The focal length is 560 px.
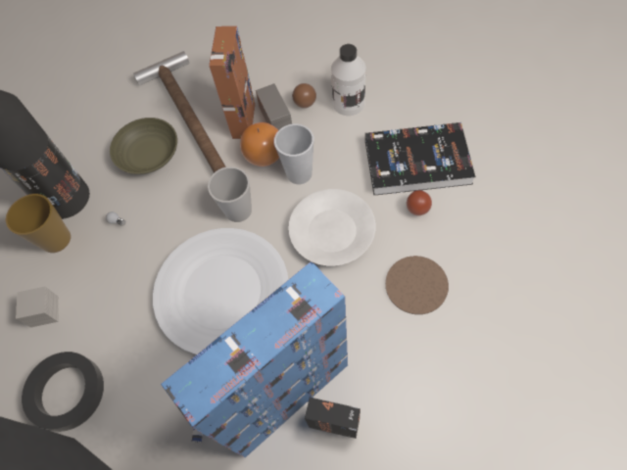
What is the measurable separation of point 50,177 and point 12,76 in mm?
405

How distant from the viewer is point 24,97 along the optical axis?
1128 millimetres

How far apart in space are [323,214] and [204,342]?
289 mm

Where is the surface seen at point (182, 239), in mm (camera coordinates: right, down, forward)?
(-224, 8, 955)

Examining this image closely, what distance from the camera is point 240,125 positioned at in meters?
1.008

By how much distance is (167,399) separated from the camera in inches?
32.76

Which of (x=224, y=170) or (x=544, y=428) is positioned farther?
(x=224, y=170)

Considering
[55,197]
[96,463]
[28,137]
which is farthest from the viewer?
[55,197]

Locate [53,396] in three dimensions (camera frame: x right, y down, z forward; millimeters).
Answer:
(-395, 245, 846)

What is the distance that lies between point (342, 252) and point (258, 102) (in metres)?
0.349

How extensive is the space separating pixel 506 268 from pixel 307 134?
39.1 centimetres

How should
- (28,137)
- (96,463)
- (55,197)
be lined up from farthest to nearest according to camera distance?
(55,197) > (28,137) > (96,463)

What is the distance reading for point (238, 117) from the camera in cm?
98.6

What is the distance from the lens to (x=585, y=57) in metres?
1.080

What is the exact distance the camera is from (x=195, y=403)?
1.763 feet

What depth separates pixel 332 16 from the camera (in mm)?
1176

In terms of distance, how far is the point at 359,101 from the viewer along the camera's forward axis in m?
1.025

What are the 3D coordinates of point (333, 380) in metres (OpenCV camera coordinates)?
(0.030, 0.216, 0.829)

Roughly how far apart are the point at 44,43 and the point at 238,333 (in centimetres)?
95.1

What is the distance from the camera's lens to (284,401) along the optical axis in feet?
2.351

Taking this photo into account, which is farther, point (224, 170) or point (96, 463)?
point (224, 170)

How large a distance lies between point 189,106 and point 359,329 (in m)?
0.536
